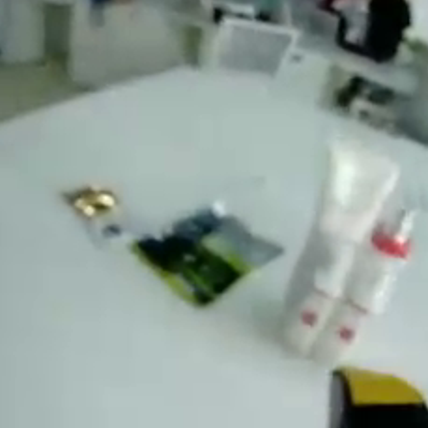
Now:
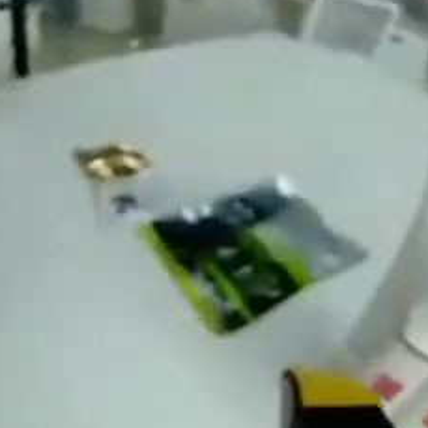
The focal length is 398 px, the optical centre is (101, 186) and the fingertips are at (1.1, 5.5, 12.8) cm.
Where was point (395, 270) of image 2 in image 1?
[303, 255]
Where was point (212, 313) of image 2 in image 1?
[188, 296]
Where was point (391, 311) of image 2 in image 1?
[304, 276]
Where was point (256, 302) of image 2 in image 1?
[216, 286]
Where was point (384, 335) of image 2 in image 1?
[302, 290]
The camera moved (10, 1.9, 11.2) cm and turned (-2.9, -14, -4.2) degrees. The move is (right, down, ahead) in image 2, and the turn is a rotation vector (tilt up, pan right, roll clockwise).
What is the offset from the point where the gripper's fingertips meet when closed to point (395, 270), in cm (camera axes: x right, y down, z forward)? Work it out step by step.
Same point in image 1: (303, 255)
Lens distortion: too large to triangulate
Depth by eye ~ 15.7 cm
Right of the camera ~ 14.8 cm
Down from the camera ~ 4.2 cm
Offset = (right, down, depth) - fingertips = (14.8, 4.2, 15.7) - (1.1, 5.5, 12.8) = (13.7, -1.3, 2.9) cm
Would the fingertips close on that exact spot? no
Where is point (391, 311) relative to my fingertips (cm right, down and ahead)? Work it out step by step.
Same point in image 1: (304, 276)
Lens distortion: too large to triangulate
Depth by eye ~ 14.7 cm
Right of the camera ~ 13.9 cm
Down from the camera ~ 6.0 cm
Offset = (right, down, depth) - fingertips = (13.9, 6.0, 14.7) - (1.1, 5.5, 12.8) = (12.8, 0.5, 1.9) cm
Would the fingertips close on that exact spot? no
